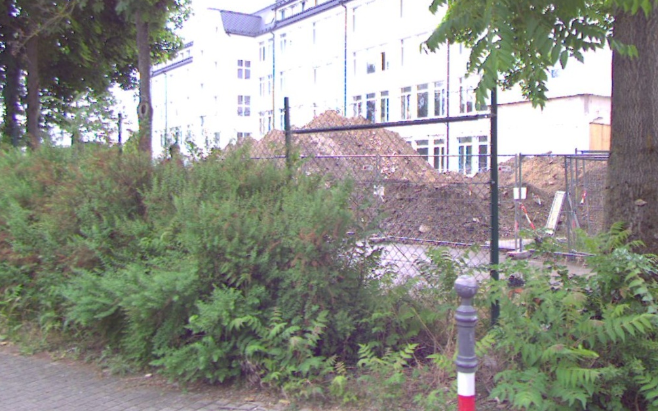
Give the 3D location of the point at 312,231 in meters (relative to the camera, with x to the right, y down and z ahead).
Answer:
(-0.12, 0.17, 4.58)

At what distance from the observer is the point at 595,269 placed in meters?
4.13

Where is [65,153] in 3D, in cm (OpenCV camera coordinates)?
(-288, -55, 707)

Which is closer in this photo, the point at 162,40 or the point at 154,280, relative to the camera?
the point at 154,280

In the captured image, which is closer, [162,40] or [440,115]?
[440,115]

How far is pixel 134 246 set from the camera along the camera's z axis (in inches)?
216

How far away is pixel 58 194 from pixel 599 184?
467cm

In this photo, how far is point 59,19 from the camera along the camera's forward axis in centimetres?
935

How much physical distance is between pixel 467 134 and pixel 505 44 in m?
43.7

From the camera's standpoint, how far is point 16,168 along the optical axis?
6628 mm

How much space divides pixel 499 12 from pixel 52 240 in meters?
4.43

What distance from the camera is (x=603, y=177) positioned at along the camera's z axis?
4.38 metres

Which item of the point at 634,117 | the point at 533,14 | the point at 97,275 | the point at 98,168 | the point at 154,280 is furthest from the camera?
the point at 98,168

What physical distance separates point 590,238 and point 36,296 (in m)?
4.74

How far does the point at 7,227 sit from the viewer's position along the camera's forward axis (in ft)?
18.5

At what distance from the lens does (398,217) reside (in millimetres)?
16510

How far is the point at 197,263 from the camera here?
15.9 feet

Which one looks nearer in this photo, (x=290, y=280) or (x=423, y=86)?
(x=290, y=280)

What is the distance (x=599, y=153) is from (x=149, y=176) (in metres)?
4.04

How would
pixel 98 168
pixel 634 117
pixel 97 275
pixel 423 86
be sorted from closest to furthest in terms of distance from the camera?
pixel 634 117, pixel 97 275, pixel 98 168, pixel 423 86

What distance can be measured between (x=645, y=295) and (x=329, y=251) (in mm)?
2266

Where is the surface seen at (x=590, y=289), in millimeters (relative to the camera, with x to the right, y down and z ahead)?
(1647, 509, 4073)

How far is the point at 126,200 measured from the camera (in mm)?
6373
